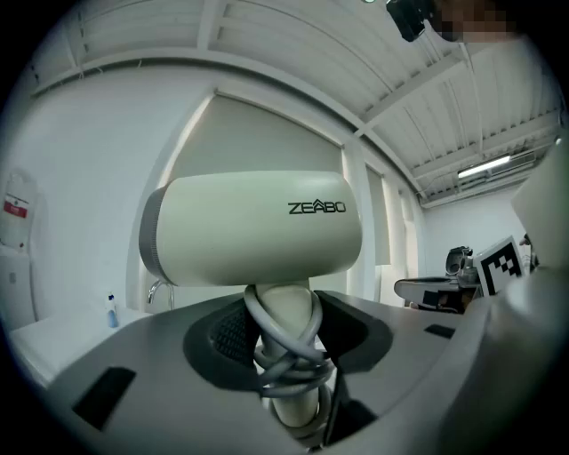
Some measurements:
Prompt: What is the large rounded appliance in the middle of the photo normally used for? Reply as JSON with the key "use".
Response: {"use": "drying and styling hair with blown air"}

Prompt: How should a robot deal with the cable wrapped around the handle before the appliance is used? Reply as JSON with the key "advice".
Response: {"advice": "Unwind it gently loop by loop, without yanking or kinking it, so it hangs free before being plugged in."}

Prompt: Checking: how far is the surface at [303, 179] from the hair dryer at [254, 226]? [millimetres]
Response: 38

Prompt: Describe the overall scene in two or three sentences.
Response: A wide-angle view shows a pale hair dryer with its grey cord wrapped around the handle, close to the camera above a grey surface with black patches. Behind it is a bright white room with covered windows and a beamed ceiling with a strip light. A small bottle stands on a white surface to the left, and a black-and-white square marker is visible on the right.

